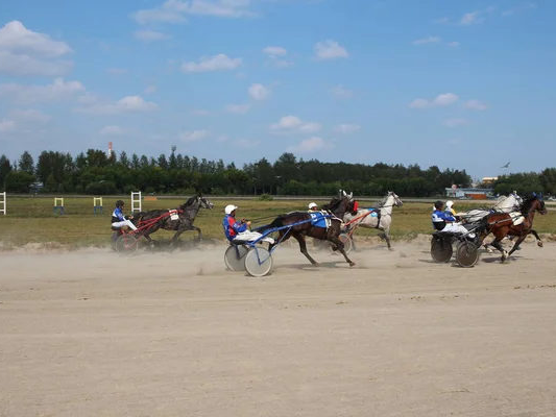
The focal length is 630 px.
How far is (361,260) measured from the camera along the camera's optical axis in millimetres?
16461

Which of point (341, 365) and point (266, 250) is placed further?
point (266, 250)

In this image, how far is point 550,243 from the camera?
866 inches

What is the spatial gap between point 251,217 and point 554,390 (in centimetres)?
3032

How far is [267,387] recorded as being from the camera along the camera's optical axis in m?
6.05

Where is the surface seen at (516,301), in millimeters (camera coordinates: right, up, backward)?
(3934, -1538, -10223)

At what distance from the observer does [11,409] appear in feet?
18.0

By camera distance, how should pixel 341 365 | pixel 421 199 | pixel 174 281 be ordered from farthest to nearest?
1. pixel 421 199
2. pixel 174 281
3. pixel 341 365

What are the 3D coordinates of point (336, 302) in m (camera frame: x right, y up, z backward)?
(0.95, -1.54, -10.16)

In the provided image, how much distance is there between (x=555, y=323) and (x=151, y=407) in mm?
5812

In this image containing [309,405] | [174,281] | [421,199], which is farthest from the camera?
[421,199]

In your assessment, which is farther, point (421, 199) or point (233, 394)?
point (421, 199)

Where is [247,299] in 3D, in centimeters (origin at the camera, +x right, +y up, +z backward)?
(-50, -152, -1045)

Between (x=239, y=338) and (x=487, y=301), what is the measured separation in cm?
467

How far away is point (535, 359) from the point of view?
6.89 metres

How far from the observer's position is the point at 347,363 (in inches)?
266

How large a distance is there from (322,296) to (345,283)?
163 centimetres

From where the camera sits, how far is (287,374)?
6.40 meters

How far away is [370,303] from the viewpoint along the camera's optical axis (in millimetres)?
10028

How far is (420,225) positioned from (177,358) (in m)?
24.4

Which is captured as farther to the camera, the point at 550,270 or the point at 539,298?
the point at 550,270

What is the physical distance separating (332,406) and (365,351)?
5.39 feet

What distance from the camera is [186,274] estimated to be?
45.3 ft
